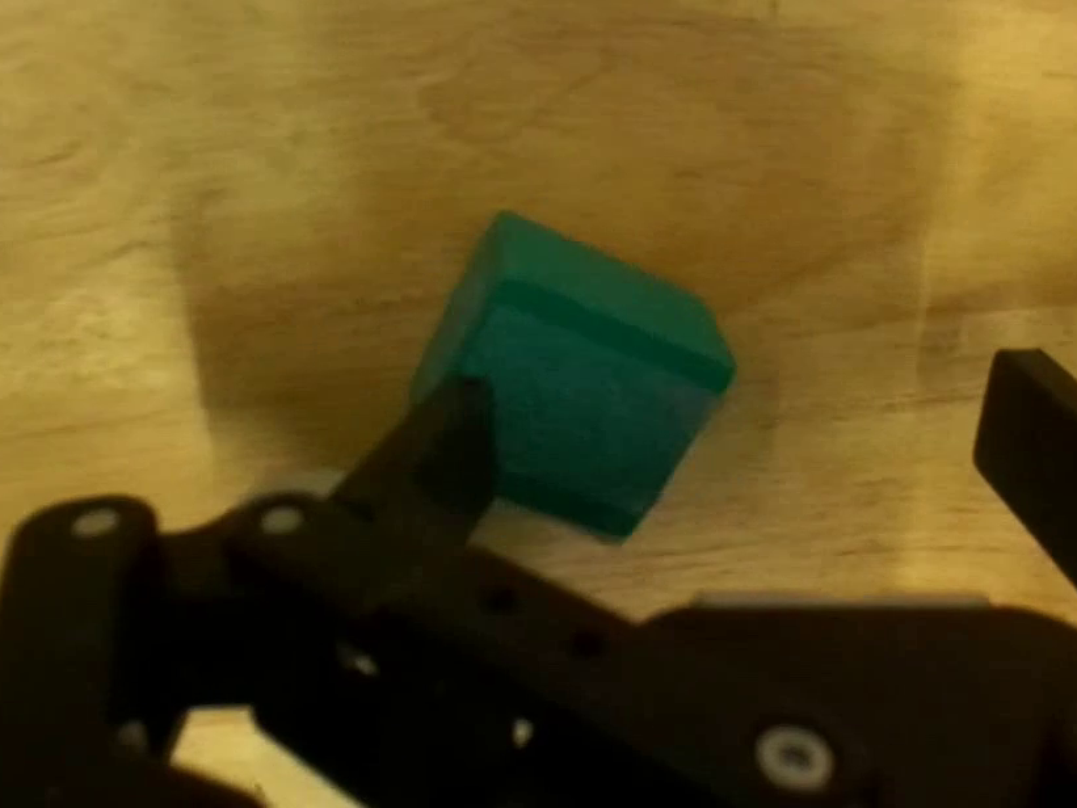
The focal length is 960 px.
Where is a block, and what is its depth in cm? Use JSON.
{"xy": [592, 344], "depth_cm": 14.1}
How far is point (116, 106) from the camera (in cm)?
14.7
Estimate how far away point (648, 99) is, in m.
0.155
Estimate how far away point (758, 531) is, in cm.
18.4
